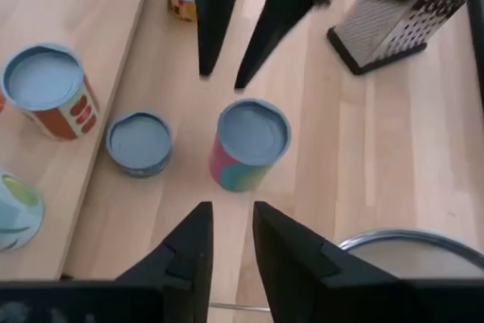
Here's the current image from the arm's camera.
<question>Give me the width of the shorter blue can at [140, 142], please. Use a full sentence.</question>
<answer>The shorter blue can at [140, 142] is approximately 2.6 inches in width.</answer>
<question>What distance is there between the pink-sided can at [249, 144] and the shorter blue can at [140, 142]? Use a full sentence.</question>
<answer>The segment joining the pink-sided can at [249, 144] and the shorter blue can at [140, 142] has a length of 5.1 inches.</answer>
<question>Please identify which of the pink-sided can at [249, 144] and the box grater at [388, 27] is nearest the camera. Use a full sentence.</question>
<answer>Comparing the pink-sided can at [249, 144] and the box grater at [388, 27], the smaller distance from the camera belongs to the pink-sided can.</answer>
